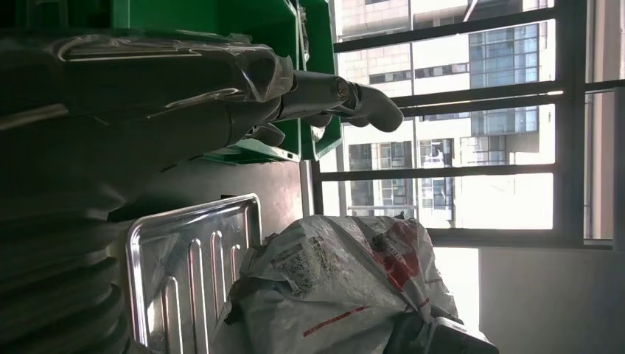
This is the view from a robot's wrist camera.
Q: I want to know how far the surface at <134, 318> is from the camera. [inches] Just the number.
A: 10.2
